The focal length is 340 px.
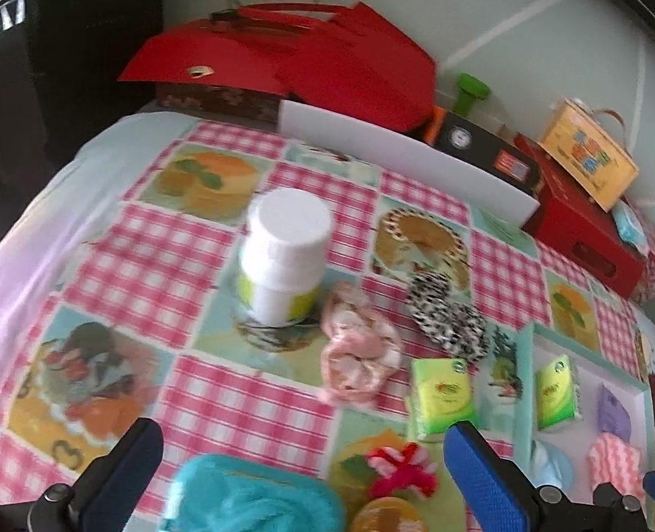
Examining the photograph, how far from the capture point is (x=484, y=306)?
32.1 cm

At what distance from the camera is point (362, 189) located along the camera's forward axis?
1.237ft

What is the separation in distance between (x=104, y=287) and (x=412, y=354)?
0.264 m

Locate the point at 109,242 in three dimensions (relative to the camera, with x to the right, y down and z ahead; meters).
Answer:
(-0.196, -0.029, 0.261)

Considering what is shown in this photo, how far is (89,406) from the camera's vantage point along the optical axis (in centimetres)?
17.7

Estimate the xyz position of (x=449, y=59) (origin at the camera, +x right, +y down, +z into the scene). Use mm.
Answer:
(252, -430, 566)

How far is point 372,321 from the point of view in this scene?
9.99 inches

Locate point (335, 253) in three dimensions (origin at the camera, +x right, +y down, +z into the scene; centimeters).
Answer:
(0.8, -1.2, 31.7)

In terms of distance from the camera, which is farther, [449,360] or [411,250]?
[411,250]

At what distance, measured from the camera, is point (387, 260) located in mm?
326

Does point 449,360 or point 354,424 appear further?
point 449,360

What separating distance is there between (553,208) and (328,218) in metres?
0.465

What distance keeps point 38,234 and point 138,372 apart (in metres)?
0.193

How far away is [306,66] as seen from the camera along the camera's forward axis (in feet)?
1.307

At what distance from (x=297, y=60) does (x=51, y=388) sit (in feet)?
1.495

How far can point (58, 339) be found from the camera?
0.196m

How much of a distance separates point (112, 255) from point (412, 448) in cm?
28.4

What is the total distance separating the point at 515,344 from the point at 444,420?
14.7 centimetres

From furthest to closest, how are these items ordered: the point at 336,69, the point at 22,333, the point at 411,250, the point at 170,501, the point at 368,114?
1. the point at 368,114
2. the point at 336,69
3. the point at 411,250
4. the point at 22,333
5. the point at 170,501

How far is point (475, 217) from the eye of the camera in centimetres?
40.3

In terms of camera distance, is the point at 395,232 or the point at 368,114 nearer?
the point at 395,232

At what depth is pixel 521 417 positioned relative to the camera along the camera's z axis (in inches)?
9.37

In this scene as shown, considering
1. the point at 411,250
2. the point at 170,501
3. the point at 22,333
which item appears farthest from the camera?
the point at 411,250
